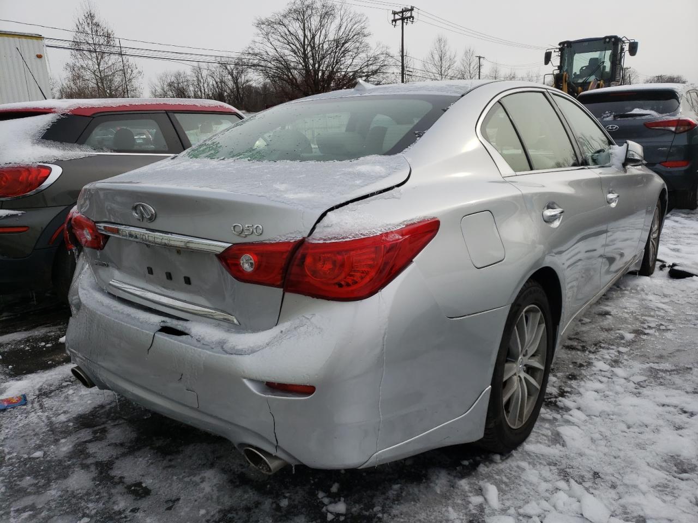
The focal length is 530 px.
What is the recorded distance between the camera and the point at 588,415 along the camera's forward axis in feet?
8.21

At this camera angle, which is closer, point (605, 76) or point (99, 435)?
point (99, 435)

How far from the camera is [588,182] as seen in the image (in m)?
2.78

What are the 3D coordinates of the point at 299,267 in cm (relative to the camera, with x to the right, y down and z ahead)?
(-14, 2, 153)

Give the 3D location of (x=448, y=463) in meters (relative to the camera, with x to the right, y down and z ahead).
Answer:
(0.41, 0.83, 2.17)

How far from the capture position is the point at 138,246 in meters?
1.91

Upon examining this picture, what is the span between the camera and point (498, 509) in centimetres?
191

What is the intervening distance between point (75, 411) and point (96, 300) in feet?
3.04

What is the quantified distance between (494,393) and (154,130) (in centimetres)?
361

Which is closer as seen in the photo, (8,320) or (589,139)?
(589,139)

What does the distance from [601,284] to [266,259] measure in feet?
7.81

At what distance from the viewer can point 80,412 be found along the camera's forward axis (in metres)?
2.66

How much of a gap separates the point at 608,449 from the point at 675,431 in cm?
38

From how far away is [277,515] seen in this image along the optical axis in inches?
75.4

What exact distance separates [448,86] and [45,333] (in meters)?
3.17

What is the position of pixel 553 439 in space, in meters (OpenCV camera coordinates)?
(0.89, 0.78, 2.32)

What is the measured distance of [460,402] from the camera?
70.7 inches

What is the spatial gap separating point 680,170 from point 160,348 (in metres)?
7.04

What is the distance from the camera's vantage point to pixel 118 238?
199 centimetres

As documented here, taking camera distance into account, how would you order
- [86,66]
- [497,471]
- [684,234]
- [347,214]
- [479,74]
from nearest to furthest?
[347,214]
[497,471]
[684,234]
[86,66]
[479,74]

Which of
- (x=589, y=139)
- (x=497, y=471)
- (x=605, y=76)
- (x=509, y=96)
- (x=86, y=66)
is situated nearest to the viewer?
(x=497, y=471)

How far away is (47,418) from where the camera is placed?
8.56 feet

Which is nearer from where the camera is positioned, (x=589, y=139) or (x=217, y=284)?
(x=217, y=284)
